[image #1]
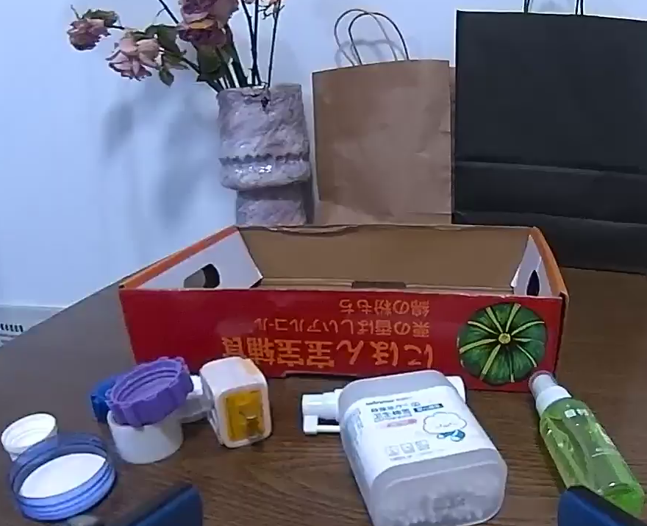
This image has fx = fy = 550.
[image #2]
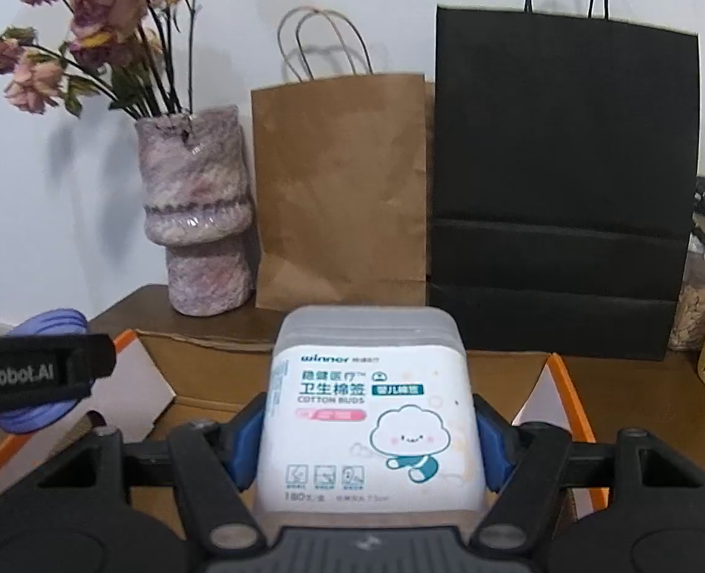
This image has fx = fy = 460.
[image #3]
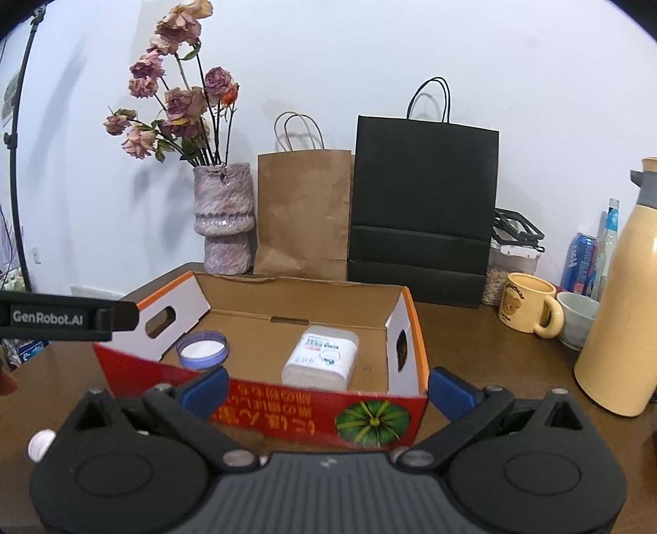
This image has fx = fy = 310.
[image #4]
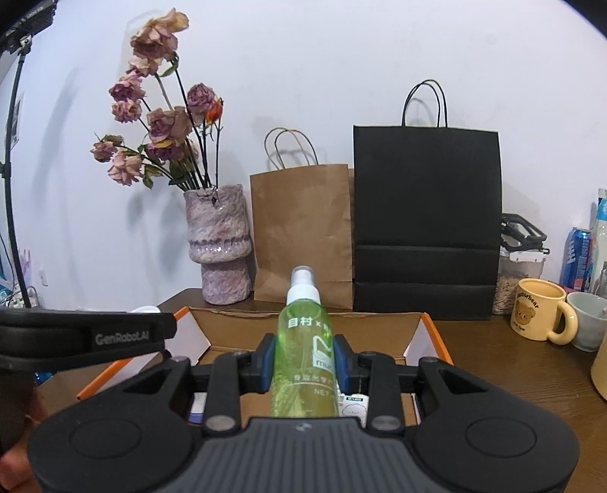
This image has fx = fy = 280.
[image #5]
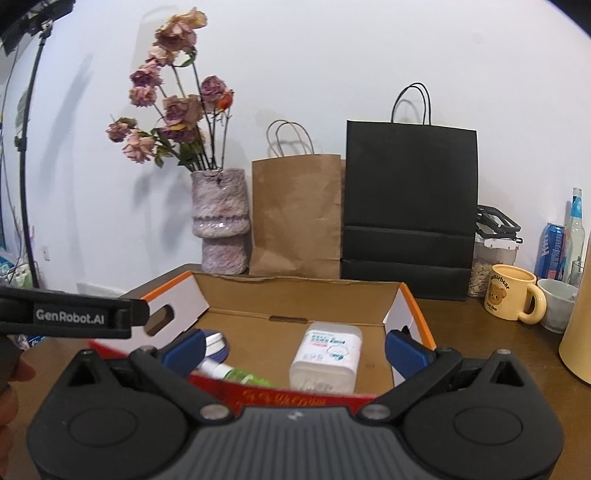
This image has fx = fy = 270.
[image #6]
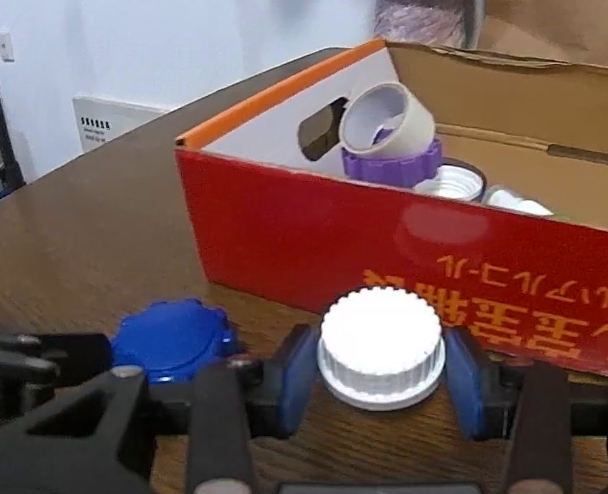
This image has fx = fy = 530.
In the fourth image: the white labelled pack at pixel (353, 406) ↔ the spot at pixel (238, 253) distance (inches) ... 16
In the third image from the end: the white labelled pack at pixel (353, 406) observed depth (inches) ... 8
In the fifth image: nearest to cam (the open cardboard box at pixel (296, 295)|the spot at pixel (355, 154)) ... open cardboard box at pixel (296, 295)
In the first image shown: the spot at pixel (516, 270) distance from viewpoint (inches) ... 22
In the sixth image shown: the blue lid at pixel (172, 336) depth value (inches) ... 8
